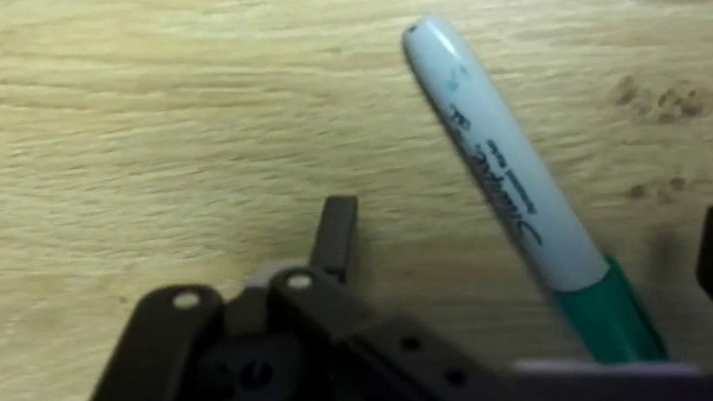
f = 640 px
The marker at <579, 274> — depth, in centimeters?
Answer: About 18.7 centimeters.
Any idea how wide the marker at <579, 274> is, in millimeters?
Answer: About 20 millimeters.
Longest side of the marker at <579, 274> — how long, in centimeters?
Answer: About 12.0 centimeters.
